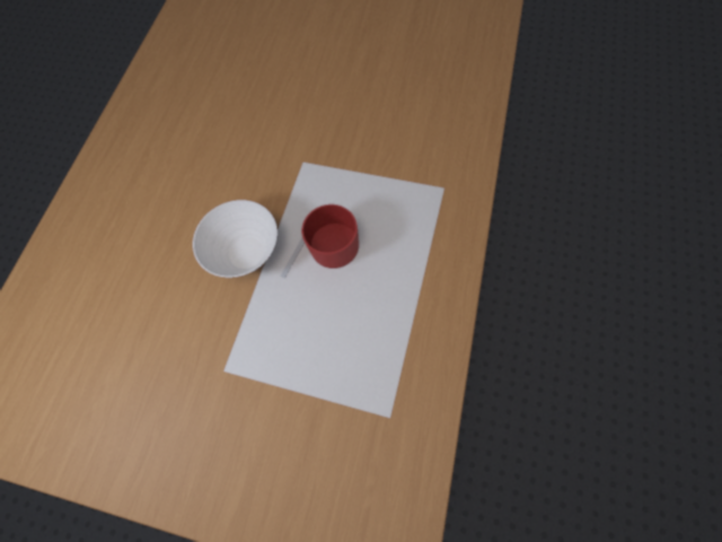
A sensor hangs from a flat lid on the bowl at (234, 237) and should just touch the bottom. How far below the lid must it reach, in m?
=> Approx. 0.08 m.
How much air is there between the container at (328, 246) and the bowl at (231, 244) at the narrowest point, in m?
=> Approx. 0.05 m.
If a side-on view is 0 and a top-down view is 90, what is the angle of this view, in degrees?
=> Approx. 67°.
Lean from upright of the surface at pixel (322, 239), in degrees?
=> Approx. 90°.
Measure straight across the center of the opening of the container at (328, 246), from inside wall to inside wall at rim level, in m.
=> Approx. 0.11 m.
